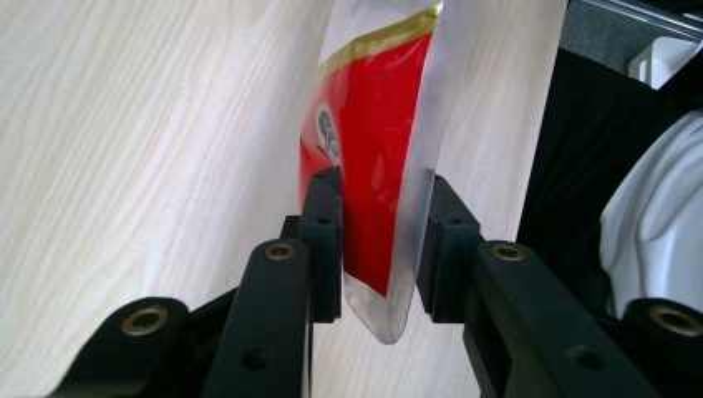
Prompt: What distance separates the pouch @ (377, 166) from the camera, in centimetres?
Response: 8.2 cm

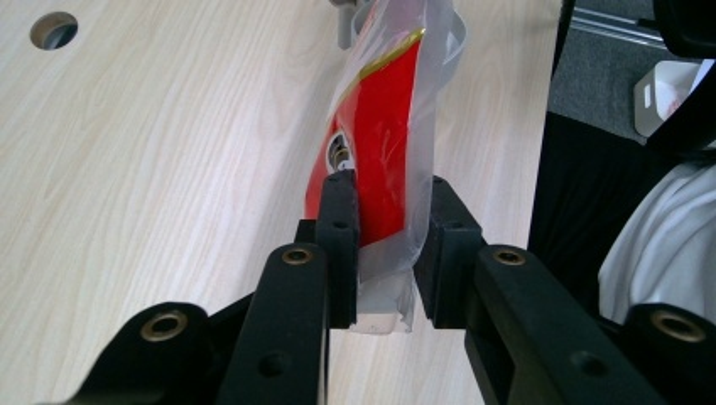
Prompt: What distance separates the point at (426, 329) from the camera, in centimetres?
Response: 29.7 cm

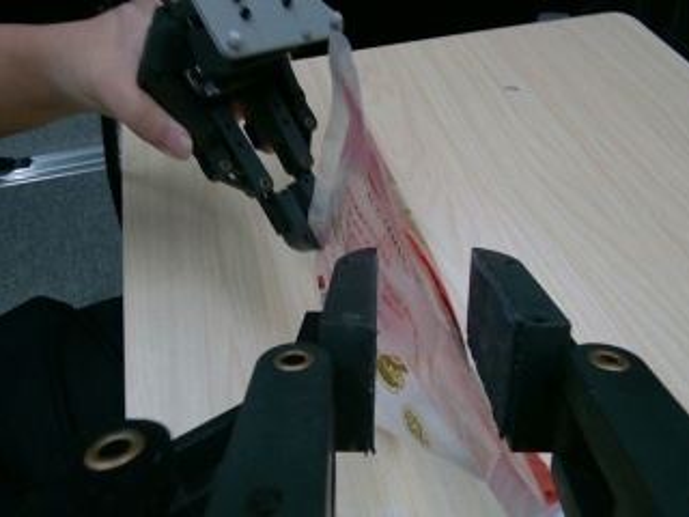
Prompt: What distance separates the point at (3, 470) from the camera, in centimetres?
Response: 33.6 cm

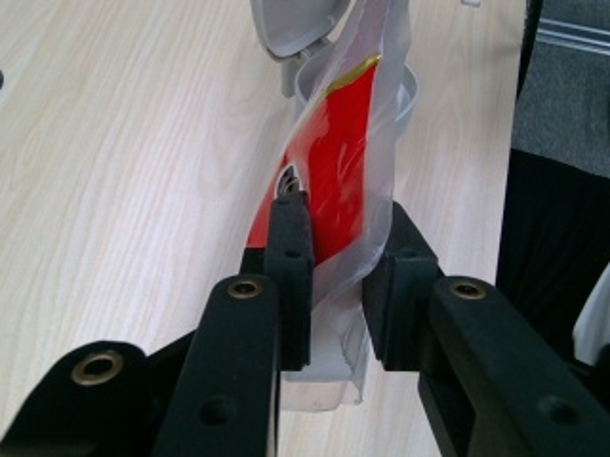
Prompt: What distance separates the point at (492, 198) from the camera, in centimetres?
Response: 36.1 cm

